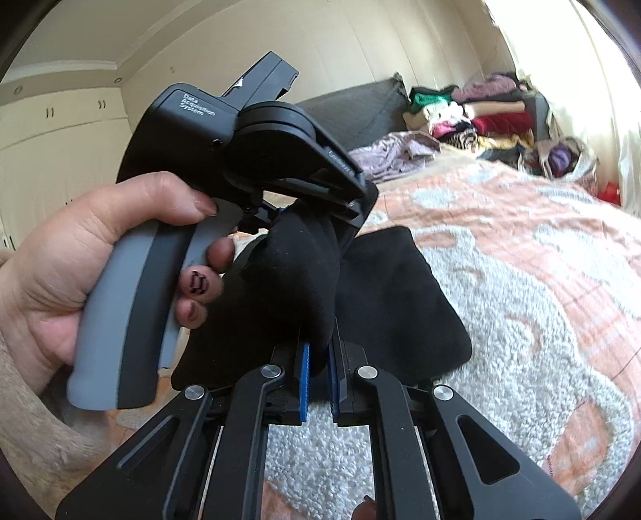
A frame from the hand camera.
What is the depth value of the point at [359, 113]?
A: 5.6 feet
B: 3.2 feet

A

How far are the point at [355, 56] and the point at [359, 113] from each other?
A: 3.5 feet
B: 2.2 feet

B

Tell me if the point at [453, 170] is beyond 5 feet from the camera.
A: No
B: Yes

A

Would you say the point at [355, 56] or the point at [341, 405] is farther from the camera?
A: the point at [341, 405]
B: the point at [355, 56]

B

What's the z-distance of the point at [456, 288] from the camera?
A: 0.2 feet
B: 0.7 feet
C: 0.4 feet
D: 1.2 feet

B

What depth would a depth sensor at the camera report for the point at [432, 118]?
A: 2.1 feet
B: 3.0 feet
C: 6.0 feet
D: 4.2 feet

D

Tell me the distance from the viewpoint to the point at [444, 125].
A: 7.0 feet
B: 4.1 feet

B

For the log: distance between the point at [444, 125] and the point at [432, 118]?
A: 0.3 feet
B: 0.2 feet

A

